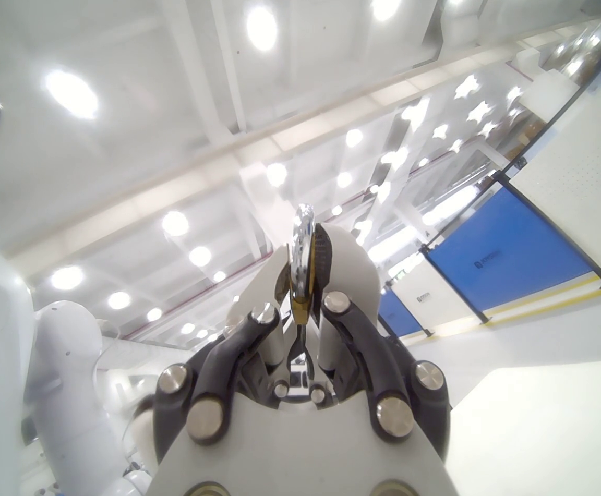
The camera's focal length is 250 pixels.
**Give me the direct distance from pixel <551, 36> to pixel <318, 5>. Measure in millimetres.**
4551 millimetres

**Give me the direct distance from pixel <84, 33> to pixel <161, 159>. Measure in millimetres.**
1158 millimetres

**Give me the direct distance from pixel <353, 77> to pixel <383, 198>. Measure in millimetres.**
2458 millimetres

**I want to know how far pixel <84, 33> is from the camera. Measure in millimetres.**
1581 millimetres

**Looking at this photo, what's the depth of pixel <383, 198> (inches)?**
196.5 inches

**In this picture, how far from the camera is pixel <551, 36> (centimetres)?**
365.8 centimetres

